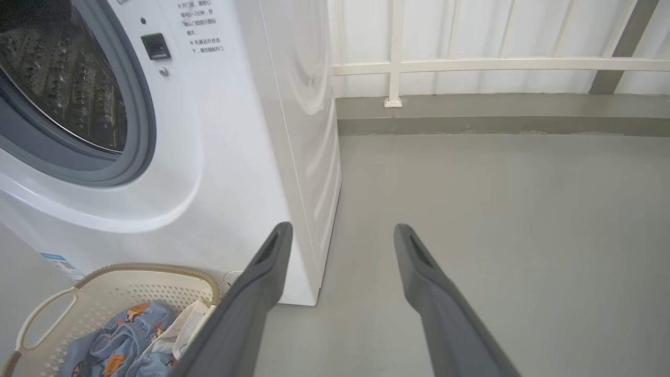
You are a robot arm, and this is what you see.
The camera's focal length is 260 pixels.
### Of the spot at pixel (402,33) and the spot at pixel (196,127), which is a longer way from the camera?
My answer is the spot at pixel (402,33).

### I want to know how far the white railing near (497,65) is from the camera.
94.9 cm from the camera.

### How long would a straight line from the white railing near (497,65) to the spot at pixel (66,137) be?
Estimated: 122.2 cm.

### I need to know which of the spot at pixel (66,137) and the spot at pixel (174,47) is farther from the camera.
the spot at pixel (66,137)

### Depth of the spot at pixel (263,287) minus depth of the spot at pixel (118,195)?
Close to -29.9 cm.

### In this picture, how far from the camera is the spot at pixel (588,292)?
Its depth is about 46.2 cm.

